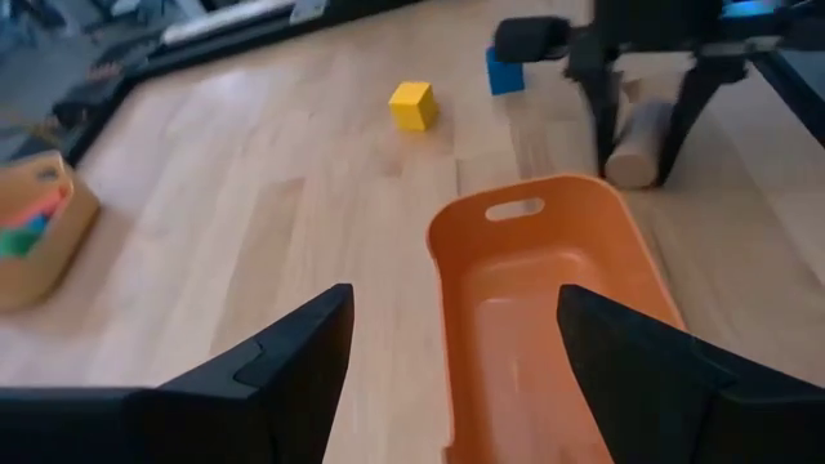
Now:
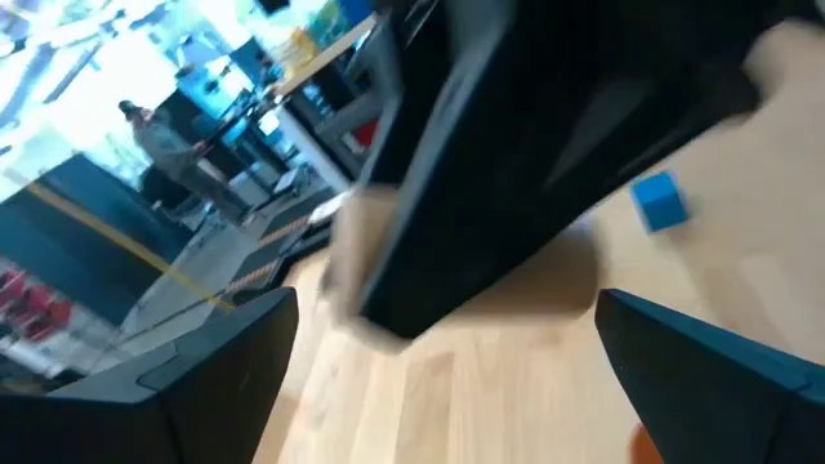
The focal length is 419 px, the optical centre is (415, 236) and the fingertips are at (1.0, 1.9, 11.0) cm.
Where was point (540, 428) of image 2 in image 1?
[370, 242]
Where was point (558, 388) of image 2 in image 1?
[390, 207]
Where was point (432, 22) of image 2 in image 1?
out of view
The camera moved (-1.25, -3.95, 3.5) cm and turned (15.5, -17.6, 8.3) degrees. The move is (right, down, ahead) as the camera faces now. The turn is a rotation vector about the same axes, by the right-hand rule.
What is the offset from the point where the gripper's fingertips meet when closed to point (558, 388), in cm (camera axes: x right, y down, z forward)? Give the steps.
Match in image 1: (390, 207)
Lens distortion: small
With the camera's turn undone = (390, 207) rotated by (-15.5, 17.6, -8.3) degrees = (526, 317)
Parallax in y = 317 - 388 = -71 px
Pixels from centre = 317 - 236 = 81 px
Depth = (focal length * move down - pixels from centre * move ahead) / parallax = (419 * (-3.95) - 81 * 3.5) / (-71) = (-1655.05 - 283.5) / (-71) = -1938.55 / (-71) = 27.3 cm
Right of the camera = (x - centre x) * depth / focal length = (558 - 415) * 27.3 / 419 = 9.3 cm
Down from the camera = (y - centre y) * depth / focal length = (388 - 236) * 27.3 / 419 = 9.9 cm
Offset = (right, down, depth) - fingertips = (9.3, 9.9, 27.3) - (1.0, 1.9, 11.0) = (8.3, 8.0, 16.3) cm
Would closing now pinch that exact spot? no
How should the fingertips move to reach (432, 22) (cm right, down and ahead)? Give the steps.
Match in image 1: out of view, so can't triangulate
Estimated depth: about 12.2 cm
Right of the camera = (x - centre x) * depth / focal length = (432 - 415) * 12.2 / 419 = 0.5 cm
Down from the camera = (y - centre y) * depth / focal length = (22 - 236) * 12.2 / 419 = -6.2 cm
Offset = (right, down, depth) - fingertips = (0.5, -6.2, 12.2) - (1.0, 1.9, 11.0) = (-0.5, -8.1, 1.2) cm
Would closing now pinch that exact spot? no
